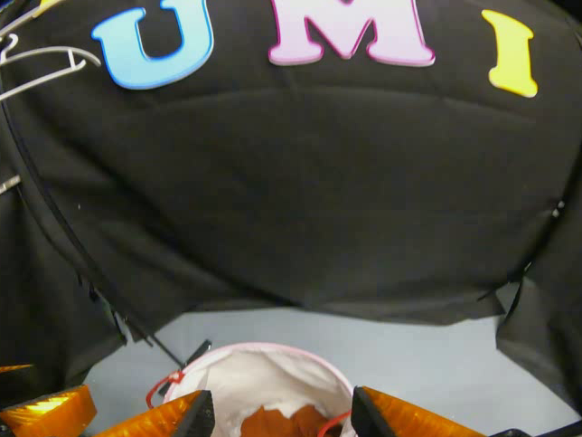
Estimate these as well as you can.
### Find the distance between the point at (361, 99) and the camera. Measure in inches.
22.7 in

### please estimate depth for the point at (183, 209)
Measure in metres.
0.777 m

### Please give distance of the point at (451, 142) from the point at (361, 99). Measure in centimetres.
24.8 cm

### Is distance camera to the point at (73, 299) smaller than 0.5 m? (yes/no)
no

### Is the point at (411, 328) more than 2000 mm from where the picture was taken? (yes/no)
no

